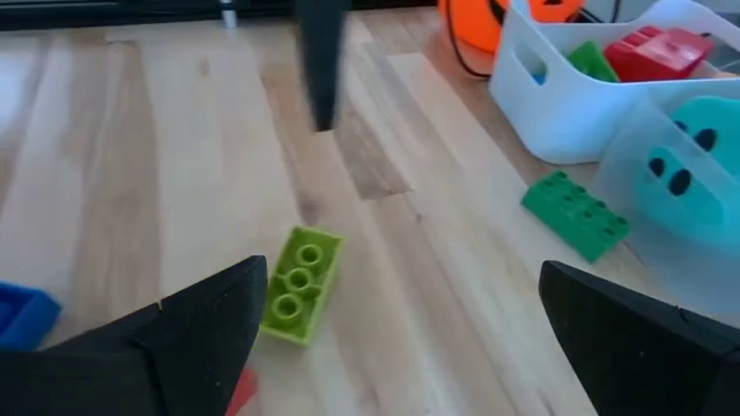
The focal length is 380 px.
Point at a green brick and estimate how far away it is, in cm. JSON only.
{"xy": [576, 215], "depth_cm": 25.1}
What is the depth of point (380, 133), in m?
0.315
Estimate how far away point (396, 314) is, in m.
0.216
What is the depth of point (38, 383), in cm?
4.1
